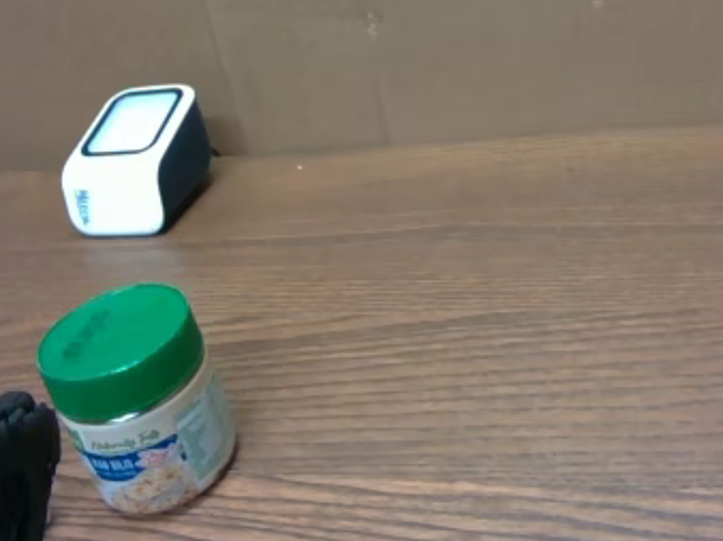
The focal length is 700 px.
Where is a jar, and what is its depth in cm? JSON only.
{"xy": [127, 371], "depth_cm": 27.9}
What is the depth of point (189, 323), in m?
0.30
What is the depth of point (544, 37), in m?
0.59
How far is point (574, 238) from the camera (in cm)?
46.7
